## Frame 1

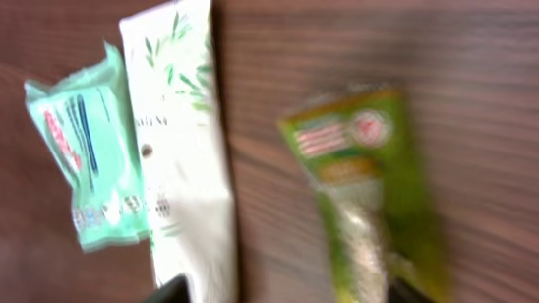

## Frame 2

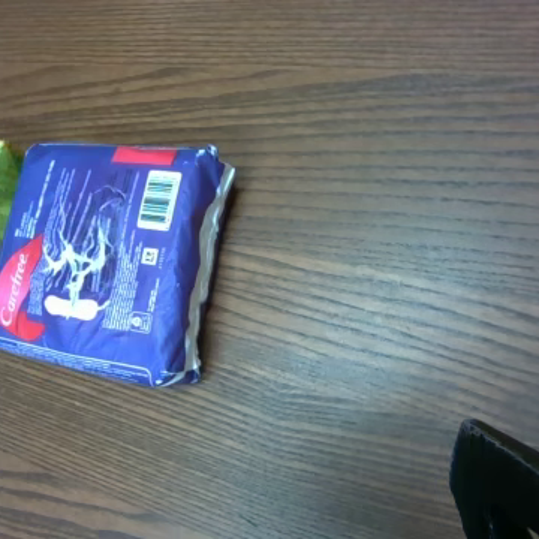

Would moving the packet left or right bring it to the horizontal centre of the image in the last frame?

right

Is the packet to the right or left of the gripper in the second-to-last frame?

left

